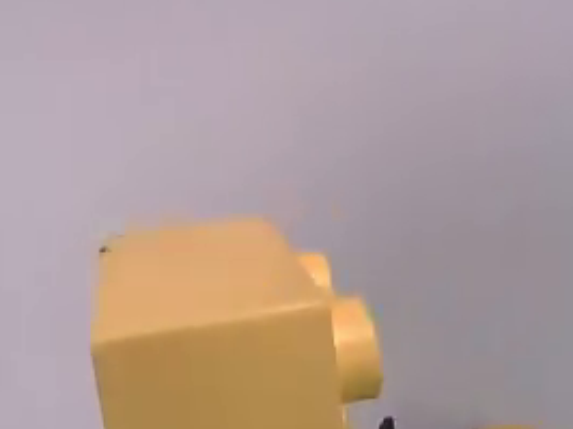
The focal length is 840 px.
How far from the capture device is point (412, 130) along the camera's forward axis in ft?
1.281

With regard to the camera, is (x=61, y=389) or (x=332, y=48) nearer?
(x=61, y=389)

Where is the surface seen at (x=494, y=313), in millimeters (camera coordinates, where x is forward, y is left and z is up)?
(332, -80, -38)

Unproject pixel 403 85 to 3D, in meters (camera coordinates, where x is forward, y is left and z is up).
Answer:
(0.409, -0.056, 0.063)

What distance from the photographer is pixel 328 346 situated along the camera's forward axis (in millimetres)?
65

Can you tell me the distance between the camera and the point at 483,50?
1.404 feet

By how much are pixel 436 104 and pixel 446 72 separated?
24 millimetres

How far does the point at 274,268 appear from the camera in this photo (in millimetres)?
72

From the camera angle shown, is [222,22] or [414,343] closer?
[414,343]

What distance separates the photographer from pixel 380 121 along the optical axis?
0.394 meters

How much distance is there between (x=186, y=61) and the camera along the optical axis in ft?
1.355

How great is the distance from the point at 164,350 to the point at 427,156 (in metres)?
0.328

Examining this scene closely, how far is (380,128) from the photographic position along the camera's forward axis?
39.1 centimetres

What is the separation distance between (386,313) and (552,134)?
12.9 centimetres

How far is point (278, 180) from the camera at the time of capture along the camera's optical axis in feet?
1.210

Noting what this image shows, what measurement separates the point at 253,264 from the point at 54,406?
24.7 cm

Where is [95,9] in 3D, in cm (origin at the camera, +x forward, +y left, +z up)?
(43.6, 10.1, 10.8)

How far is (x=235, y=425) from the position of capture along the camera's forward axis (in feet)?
0.212

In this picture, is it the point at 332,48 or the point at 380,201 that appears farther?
the point at 332,48

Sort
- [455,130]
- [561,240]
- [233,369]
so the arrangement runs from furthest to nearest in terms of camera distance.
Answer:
[455,130] > [561,240] > [233,369]

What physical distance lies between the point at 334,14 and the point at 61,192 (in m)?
0.176

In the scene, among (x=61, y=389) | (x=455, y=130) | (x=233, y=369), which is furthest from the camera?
(x=455, y=130)
